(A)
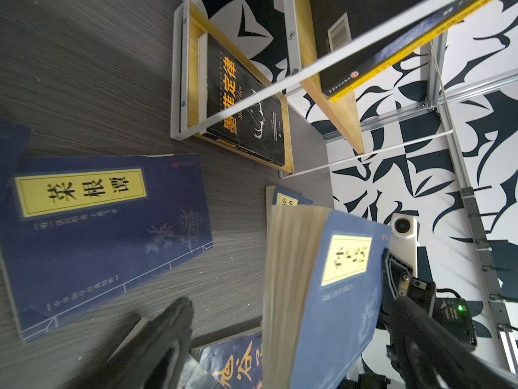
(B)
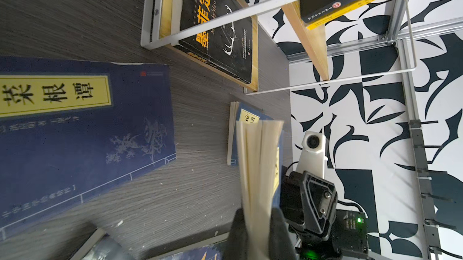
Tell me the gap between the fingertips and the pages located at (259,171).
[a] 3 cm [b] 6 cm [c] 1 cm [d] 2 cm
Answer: a
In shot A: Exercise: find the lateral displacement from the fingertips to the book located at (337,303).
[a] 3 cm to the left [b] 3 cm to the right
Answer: b
